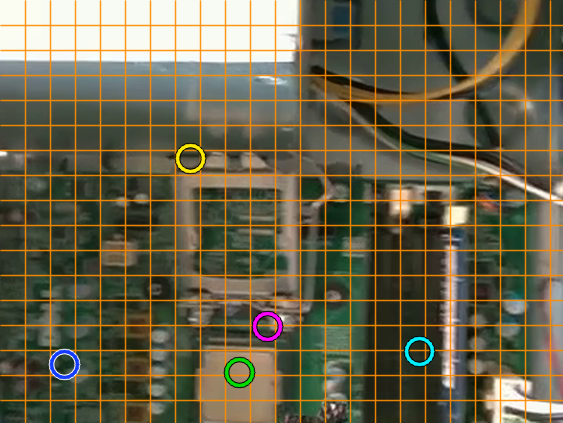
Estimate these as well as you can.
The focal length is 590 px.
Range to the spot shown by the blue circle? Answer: 0.250 m
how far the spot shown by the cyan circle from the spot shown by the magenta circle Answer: 0.063 m
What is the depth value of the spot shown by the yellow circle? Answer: 0.257 m
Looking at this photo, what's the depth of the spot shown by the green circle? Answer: 0.240 m
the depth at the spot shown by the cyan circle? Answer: 0.237 m
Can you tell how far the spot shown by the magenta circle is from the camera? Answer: 0.245 m
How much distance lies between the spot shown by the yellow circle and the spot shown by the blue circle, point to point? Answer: 0.105 m
